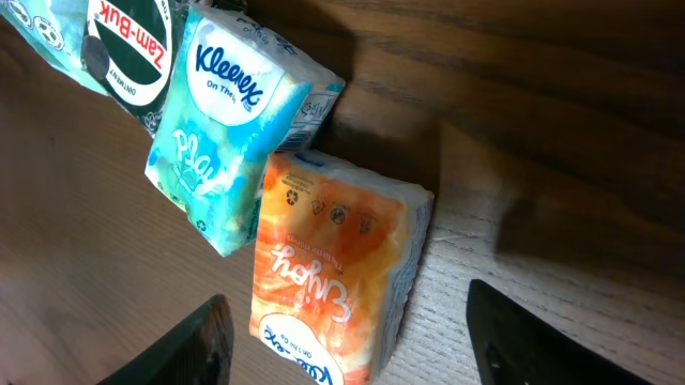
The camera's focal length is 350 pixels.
Distance of point column 158, row 60 from the lens, in inches?
5.1
distance point column 321, row 277 and point column 378, row 320
[inches]
0.8
For my depth test, please say which of point column 254, row 136 and point column 163, row 75 is the farther object.
point column 163, row 75
From the camera, how far is point column 290, row 345, in inches?
4.6
Depth of point column 378, row 320 from the viewer, in inches?
4.1
depth from camera for point column 632, row 80
[inches]
3.3
